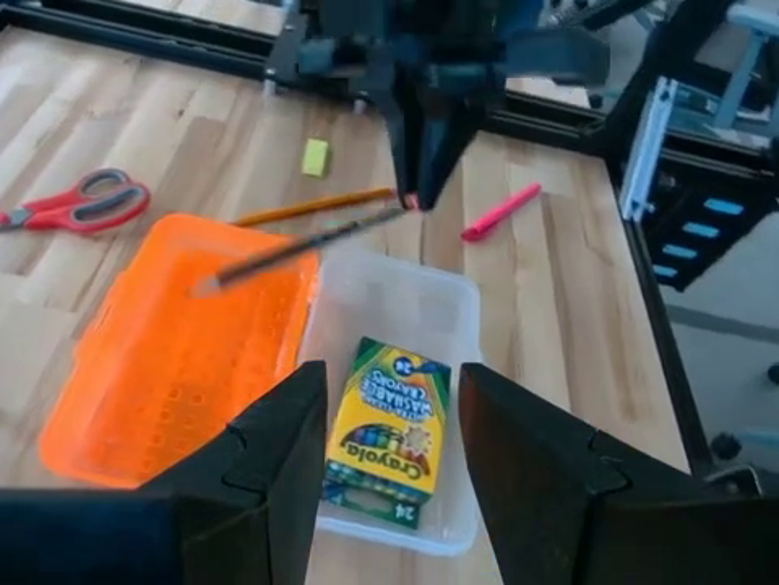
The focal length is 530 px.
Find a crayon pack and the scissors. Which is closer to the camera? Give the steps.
Crayon pack: pixel (387, 429), depth ≈ 35.1 cm
Scissors: pixel (28, 208), depth ≈ 44.3 cm
Depths: 35.1 < 44.3
Closer: crayon pack
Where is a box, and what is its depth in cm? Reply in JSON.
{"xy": [403, 327], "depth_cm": 44.5}
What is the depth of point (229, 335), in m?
0.409
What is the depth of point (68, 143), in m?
0.508
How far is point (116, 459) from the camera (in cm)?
34.0
